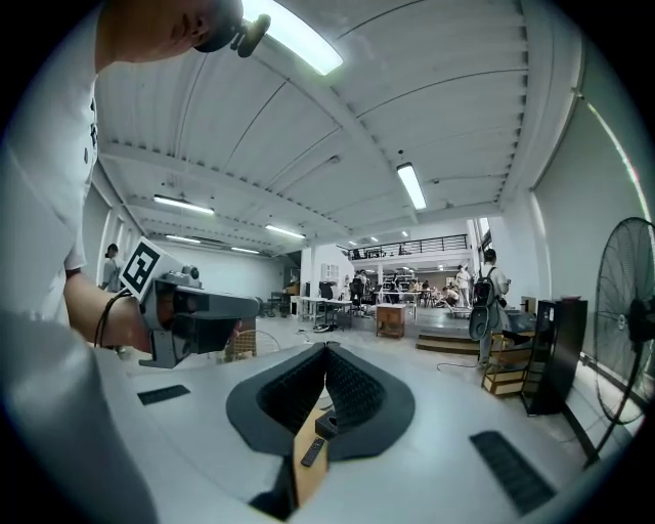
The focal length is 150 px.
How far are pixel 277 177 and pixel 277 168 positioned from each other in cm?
22.4

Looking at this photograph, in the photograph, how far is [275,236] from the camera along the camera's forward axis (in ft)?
16.686

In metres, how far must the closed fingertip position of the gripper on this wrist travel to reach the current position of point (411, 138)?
2.247

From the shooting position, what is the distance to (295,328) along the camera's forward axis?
13.374 ft

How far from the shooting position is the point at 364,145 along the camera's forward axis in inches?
56.51

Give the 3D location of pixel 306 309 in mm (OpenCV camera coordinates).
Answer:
(-735, 1573, 5229)

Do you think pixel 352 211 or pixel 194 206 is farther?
pixel 352 211

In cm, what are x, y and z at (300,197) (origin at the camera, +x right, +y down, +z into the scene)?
(-53.3, -132.7, 285.1)

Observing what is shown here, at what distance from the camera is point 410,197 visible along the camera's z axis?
2051 millimetres

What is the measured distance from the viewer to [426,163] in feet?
5.674

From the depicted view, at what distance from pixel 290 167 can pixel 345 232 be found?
2701mm

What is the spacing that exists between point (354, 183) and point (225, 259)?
5.376 meters

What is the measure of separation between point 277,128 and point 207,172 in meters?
1.317

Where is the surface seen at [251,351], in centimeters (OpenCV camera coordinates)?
(-116.4, 132.7, 202.8)

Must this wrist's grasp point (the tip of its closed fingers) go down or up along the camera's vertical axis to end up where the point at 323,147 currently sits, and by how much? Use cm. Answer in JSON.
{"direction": "up", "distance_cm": 152.9}

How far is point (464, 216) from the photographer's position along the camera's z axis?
8.541 ft

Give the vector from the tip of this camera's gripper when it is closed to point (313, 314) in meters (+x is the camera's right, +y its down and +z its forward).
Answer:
(-0.445, 1.579, 4.756)

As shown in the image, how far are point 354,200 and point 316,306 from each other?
3.468m

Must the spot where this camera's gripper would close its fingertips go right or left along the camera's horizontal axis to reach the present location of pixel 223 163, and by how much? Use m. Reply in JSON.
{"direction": "left", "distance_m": 1.513}

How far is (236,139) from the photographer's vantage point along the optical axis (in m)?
1.411

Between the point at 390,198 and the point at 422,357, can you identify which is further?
the point at 390,198

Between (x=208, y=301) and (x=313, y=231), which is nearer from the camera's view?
(x=208, y=301)

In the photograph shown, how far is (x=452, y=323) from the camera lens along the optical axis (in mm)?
3035

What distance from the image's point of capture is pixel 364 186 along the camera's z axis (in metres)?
2.486

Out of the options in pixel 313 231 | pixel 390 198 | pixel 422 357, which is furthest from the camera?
pixel 313 231

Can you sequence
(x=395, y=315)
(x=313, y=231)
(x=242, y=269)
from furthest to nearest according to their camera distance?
(x=242, y=269) > (x=313, y=231) > (x=395, y=315)

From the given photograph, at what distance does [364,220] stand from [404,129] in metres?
2.670
